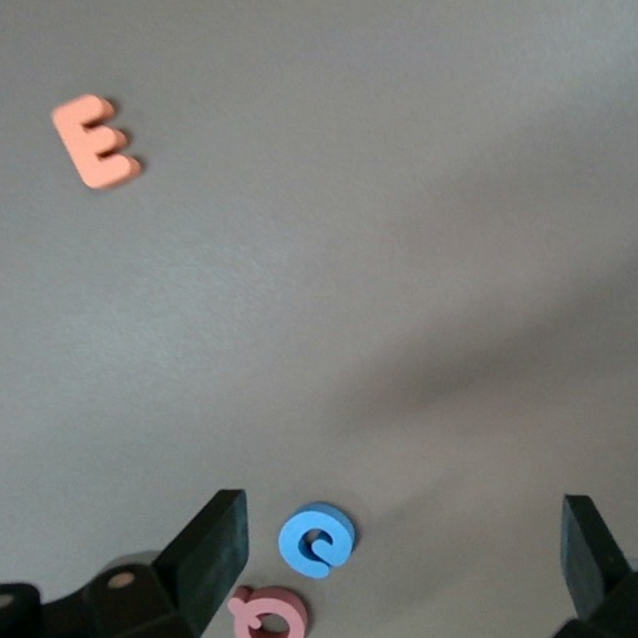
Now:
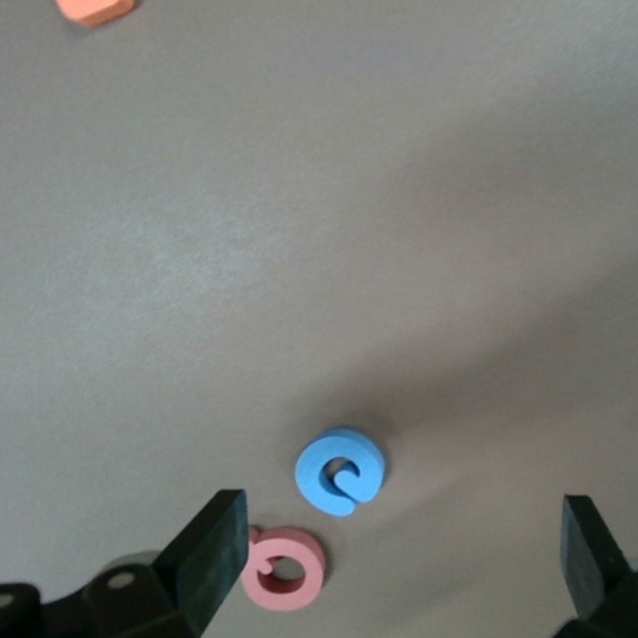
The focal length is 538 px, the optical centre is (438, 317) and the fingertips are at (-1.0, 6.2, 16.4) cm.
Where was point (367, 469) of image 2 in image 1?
[339, 538]
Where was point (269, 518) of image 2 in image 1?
[257, 579]
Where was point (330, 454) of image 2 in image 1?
[307, 526]
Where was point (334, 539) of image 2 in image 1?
[314, 596]
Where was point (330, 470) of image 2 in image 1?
[308, 538]
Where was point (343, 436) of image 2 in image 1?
[319, 511]
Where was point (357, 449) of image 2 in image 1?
[330, 521]
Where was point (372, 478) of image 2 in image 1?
[344, 545]
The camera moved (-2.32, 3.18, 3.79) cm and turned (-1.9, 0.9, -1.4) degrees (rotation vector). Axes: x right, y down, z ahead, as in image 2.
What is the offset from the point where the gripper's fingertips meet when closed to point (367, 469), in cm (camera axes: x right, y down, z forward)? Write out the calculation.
Same point in image 1: (339, 538)
Lens distortion: small
With the camera's turn undone = (339, 538) rotated by (1.9, -0.9, 1.4) degrees = (326, 516)
Disparity in y = 516 − 469 = 47 px
Pixels from centre = 516 − 317 = 199 px
Depth = (focal length × move down − pixels from centre × move ahead) ÷ disparity = (538 × 3.18 − 199 × 3.79) ÷ 47 = (1710.84 − 754.21) ÷ 47 = 956.63 ÷ 47 = 20.4 cm
Right of the camera = (x − centre x) × depth ÷ focal length = (367 − 438) × 20.4 ÷ 538 = -2.7 cm
Down from the camera = (y − centre y) × depth ÷ focal length = (469 − 317) × 20.4 ÷ 538 = 5.8 cm
Offset = (right, down, depth) − fingertips = (-2.7, 5.8, 20.4) − (-1.0, 6.2, 16.4) = (-1.7, -0.4, 4.0) cm
Between the fingers? no
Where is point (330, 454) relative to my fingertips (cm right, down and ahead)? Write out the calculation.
Same point in image 1: (307, 526)
Lens distortion: small
With the camera's turn undone = (307, 526) rotated by (1.9, -0.9, 1.4) degrees = (295, 503)
Disparity in y = 503 − 454 = 49 px
Pixels from centre = 503 − 317 = 186 px
Depth = (focal length × move down − pixels from centre × move ahead) ÷ disparity = (538 × 3.18 − 186 × 3.79) ÷ 49 = (1710.84 − 704.94) ÷ 49 = 1005.9 ÷ 49 = 20.5 cm
Right of the camera = (x − centre x) × depth ÷ focal length = (330 − 438) × 20.5 ÷ 538 = -4.1 cm
Down from the camera = (y − centre y) × depth ÷ focal length = (454 − 317) × 20.5 ÷ 538 = 5.2 cm
Offset = (right, down, depth) − fingertips = (-4.1, 5.2, 20.5) − (-1.0, 6.2, 16.4) = (-3.1, -1.0, 4.1) cm
Between the fingers? no
